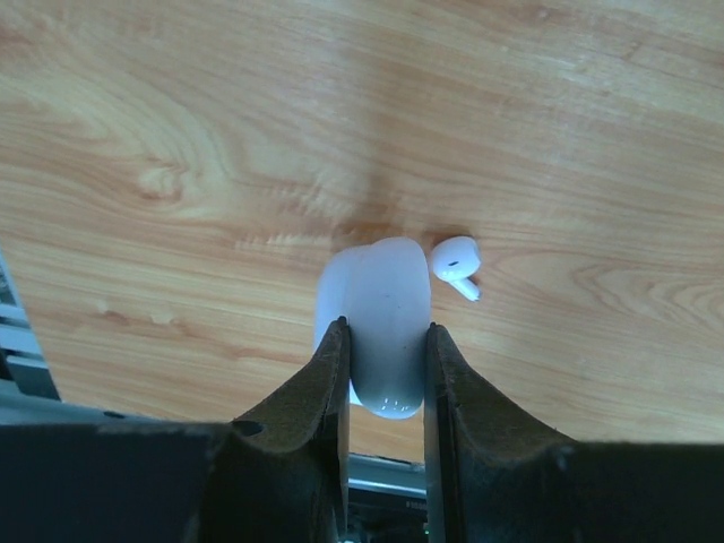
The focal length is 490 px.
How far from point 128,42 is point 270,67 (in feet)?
0.132

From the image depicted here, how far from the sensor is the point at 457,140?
151mm

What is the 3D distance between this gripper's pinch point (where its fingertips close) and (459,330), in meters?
0.070

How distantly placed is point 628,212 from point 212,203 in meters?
0.145

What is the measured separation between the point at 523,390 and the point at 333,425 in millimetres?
179

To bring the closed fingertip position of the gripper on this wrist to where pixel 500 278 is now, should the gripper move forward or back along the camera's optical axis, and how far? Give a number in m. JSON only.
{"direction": "forward", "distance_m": 0.038}

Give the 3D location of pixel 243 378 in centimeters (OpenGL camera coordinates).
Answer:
(-5.9, -5.4, -25.1)

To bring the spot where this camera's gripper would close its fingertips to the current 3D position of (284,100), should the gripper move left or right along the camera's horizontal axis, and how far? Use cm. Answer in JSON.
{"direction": "left", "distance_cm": 3.2}

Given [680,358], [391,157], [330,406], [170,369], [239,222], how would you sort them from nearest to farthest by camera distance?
[330,406] < [391,157] < [239,222] < [680,358] < [170,369]

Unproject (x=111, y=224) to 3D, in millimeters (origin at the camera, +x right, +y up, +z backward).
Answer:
(-94, 18, -190)

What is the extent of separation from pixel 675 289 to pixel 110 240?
0.220 meters

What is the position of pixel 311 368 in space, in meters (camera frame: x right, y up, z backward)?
(-0.011, -0.021, -0.110)

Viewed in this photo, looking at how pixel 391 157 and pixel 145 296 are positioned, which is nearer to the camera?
pixel 391 157

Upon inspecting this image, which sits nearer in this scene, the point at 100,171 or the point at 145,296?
the point at 100,171

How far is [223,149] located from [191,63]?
0.028 metres

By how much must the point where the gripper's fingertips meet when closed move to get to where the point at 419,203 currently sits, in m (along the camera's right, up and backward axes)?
(0.010, 0.042, -0.019)

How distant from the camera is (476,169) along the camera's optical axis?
157 millimetres

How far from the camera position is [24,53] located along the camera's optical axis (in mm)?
149

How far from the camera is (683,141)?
5.58 inches

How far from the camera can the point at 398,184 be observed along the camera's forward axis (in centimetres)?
16.4

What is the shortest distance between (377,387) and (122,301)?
141 mm

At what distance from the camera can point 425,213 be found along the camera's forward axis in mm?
171

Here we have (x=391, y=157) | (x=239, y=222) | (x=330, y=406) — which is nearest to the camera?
(x=330, y=406)

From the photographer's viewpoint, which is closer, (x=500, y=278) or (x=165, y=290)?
(x=500, y=278)

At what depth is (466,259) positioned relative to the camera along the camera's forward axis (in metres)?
0.171

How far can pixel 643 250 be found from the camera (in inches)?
6.71

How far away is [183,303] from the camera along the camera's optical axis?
0.216 meters
